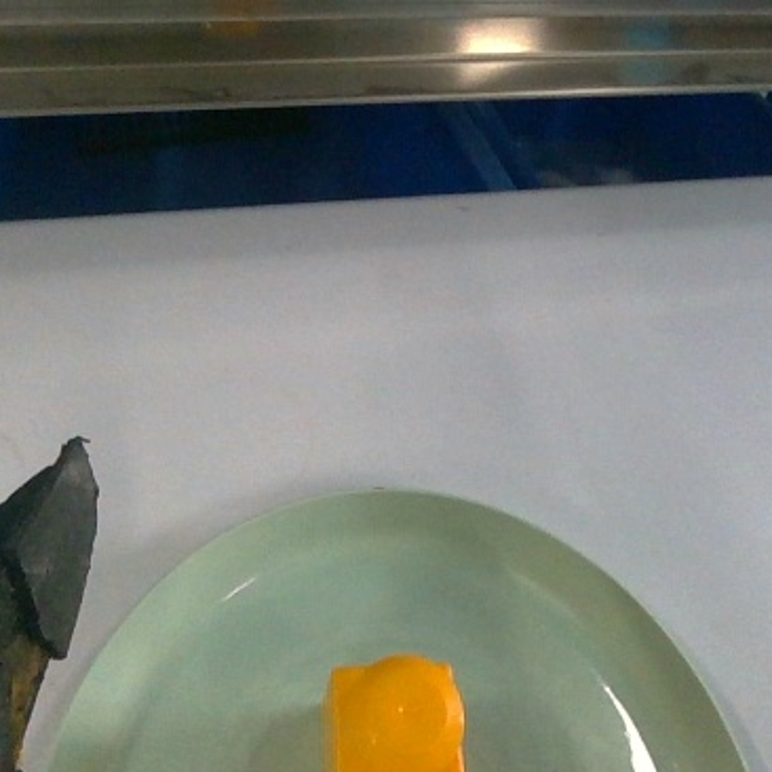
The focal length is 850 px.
To centre the green plate near (201, 697) in a zoomed-in view, which direction should the image itself be dragged, right or left? -> right
In a per-half count of items, which half's total, left or right, does the green plate near (201, 697) not add to? -> right
